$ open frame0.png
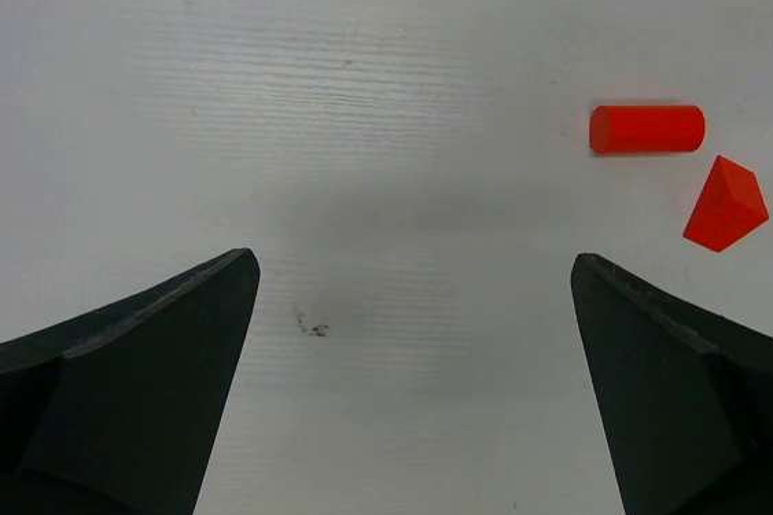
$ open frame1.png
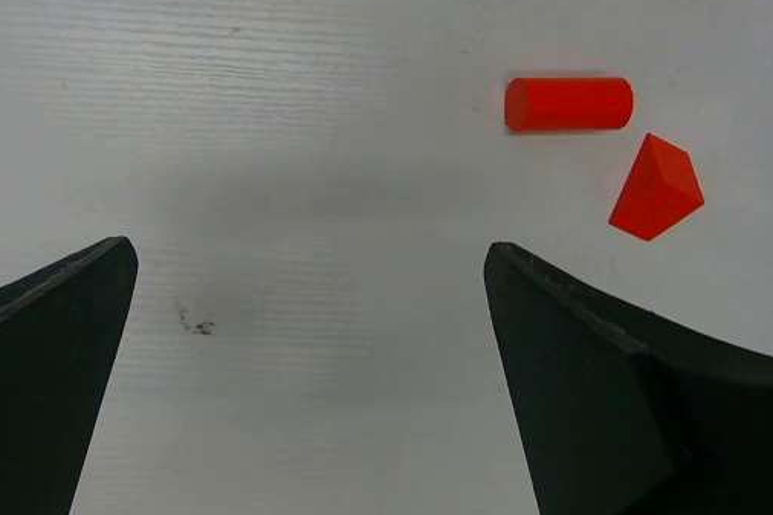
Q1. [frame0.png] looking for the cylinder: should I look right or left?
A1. Right.

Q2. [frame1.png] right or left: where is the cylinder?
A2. Right.

